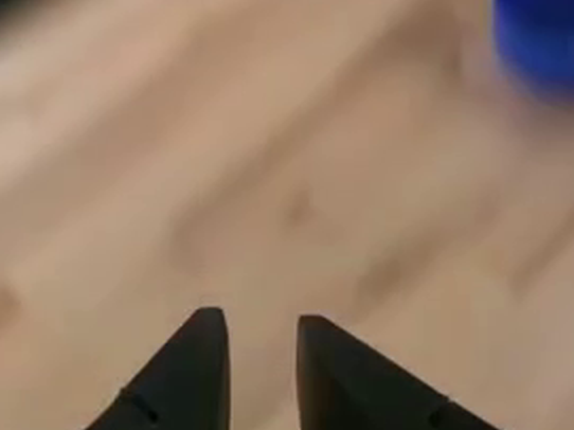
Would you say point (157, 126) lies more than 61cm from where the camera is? No.
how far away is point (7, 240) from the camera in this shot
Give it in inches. 16.5in.
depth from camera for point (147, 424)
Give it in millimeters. 67mm.
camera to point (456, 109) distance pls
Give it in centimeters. 46.3cm.
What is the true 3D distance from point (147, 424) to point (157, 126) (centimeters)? 40.7cm.
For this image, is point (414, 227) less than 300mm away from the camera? No.
